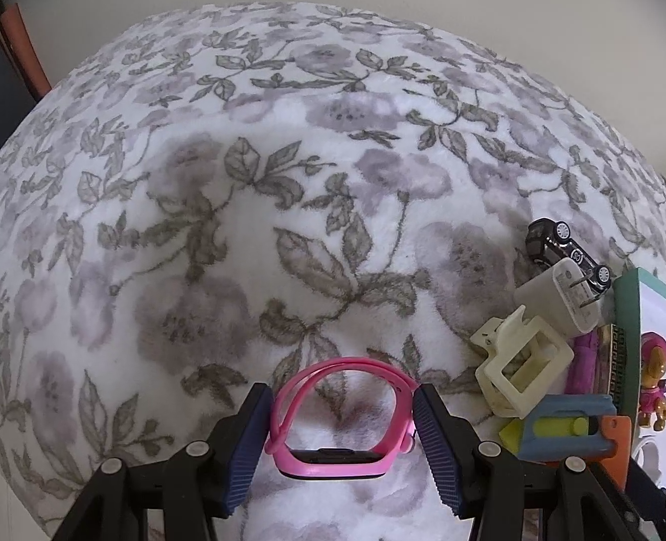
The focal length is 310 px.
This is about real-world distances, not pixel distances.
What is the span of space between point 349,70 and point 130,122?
217 mm

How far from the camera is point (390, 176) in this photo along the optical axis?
0.653 feet

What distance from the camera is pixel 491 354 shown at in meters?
0.137

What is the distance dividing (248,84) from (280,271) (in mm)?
197

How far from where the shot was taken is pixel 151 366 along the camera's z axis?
0.145 metres

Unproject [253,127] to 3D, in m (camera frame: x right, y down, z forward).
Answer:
(-0.060, -0.111, 0.214)

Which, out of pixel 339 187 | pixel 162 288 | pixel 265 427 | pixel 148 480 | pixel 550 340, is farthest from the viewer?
pixel 339 187

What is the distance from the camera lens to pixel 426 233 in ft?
0.599

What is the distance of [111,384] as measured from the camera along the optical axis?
0.455 feet

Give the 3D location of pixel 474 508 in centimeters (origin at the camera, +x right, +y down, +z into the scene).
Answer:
(3.6, 5.8, 5.4)

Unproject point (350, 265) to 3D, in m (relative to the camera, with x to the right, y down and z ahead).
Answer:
(0.010, -0.003, 0.172)

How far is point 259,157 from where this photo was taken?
20.2 cm

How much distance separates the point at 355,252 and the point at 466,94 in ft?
0.713

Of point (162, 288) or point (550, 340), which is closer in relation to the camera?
point (550, 340)

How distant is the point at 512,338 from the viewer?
136 millimetres

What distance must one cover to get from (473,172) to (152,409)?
26.2 centimetres

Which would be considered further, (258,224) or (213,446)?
(258,224)

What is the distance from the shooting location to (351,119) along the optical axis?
22.0cm

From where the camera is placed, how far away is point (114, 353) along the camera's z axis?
0.146m

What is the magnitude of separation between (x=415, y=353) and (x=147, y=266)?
0.168 meters

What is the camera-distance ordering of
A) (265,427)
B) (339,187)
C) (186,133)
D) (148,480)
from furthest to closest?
1. (186,133)
2. (339,187)
3. (265,427)
4. (148,480)

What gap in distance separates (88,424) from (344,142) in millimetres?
256

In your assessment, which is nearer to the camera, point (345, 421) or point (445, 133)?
point (345, 421)
